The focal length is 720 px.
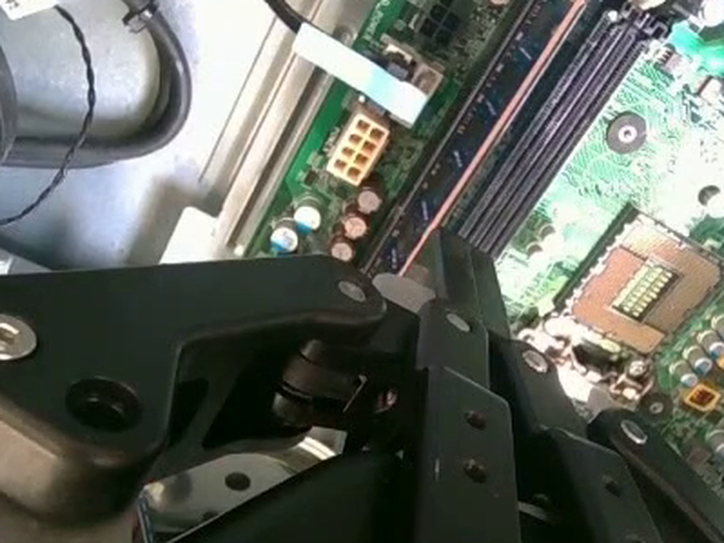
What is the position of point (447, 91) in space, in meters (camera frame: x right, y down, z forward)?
(0.023, -0.049, 0.195)

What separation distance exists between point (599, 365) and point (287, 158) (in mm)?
124

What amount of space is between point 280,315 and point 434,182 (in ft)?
0.327

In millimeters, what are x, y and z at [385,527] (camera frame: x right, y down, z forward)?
(3, 28, 78)

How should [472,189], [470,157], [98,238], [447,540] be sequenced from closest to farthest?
[447,540], [470,157], [472,189], [98,238]

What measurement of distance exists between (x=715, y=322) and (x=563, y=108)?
9.6cm

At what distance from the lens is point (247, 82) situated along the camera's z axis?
214mm

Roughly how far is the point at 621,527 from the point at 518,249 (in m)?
0.148

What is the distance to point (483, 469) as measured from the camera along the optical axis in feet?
0.265

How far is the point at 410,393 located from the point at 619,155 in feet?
0.457

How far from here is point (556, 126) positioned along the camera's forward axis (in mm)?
197

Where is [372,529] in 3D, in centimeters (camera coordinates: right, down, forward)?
(0.1, 2.8, 7.7)

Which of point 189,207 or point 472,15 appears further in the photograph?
point 189,207

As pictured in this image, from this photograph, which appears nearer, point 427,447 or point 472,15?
point 427,447

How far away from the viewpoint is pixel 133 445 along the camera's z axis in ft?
0.224

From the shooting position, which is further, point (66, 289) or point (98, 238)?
point (98, 238)

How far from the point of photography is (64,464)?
6.5 centimetres

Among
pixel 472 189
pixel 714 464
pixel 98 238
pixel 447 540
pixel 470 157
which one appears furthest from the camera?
pixel 714 464

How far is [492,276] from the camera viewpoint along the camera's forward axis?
0.147 metres

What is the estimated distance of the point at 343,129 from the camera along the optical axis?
0.650 feet

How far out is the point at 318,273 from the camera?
111 millimetres

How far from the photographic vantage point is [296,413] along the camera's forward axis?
107 mm

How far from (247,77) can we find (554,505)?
16.2cm
